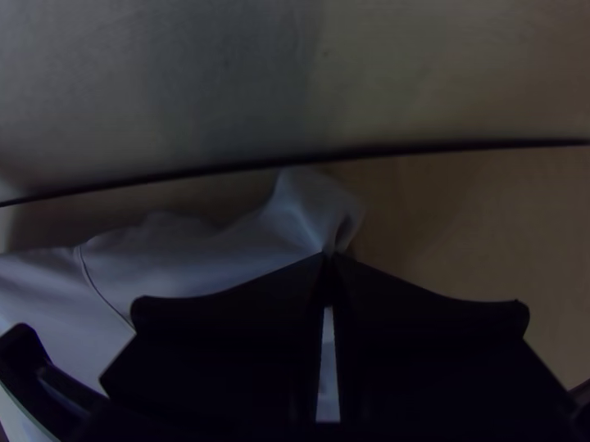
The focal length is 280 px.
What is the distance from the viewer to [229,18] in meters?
0.097

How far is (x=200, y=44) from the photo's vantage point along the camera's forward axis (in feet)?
0.364

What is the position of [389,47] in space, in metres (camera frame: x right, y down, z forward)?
(0.044, -0.084, 0.112)

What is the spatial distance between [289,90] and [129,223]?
18.2 centimetres

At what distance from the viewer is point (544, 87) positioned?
116mm

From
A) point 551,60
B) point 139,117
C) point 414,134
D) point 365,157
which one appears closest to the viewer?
point 551,60

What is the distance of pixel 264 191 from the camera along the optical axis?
0.205 metres

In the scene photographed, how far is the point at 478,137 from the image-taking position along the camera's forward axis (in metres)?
0.184

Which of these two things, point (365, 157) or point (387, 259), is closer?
point (387, 259)

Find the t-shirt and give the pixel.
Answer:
[183,254]

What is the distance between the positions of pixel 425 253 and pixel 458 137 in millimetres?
97

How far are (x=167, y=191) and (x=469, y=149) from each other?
0.252 m

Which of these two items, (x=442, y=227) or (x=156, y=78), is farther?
(x=442, y=227)

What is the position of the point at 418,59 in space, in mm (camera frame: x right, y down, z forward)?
(62, -83, 117)

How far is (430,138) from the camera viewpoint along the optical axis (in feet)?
0.624

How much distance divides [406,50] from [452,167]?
0.105 metres

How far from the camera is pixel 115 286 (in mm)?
145

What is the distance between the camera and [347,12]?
0.310 ft
